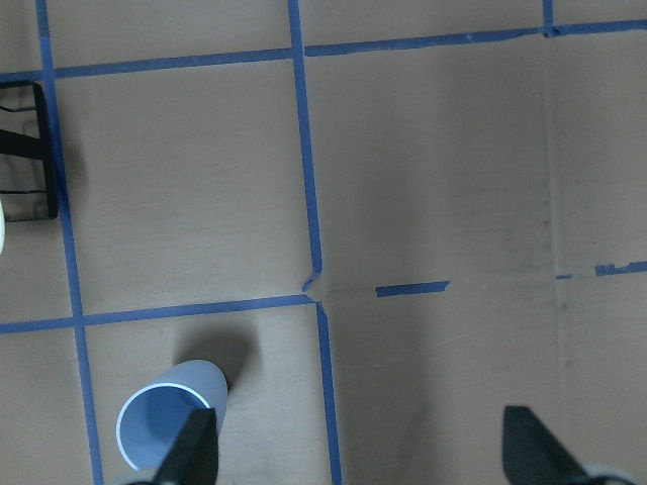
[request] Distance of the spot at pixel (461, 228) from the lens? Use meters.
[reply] That's 0.464 m.
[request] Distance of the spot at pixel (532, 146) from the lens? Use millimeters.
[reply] It's roughly 461 mm from the lens.
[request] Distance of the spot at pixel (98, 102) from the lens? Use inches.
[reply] 17.7 in from the camera.
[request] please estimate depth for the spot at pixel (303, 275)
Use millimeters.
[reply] Close to 463 mm.
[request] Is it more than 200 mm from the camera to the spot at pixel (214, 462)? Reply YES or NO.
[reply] NO
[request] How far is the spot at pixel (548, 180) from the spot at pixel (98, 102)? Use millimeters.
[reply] Around 445 mm, point to point.
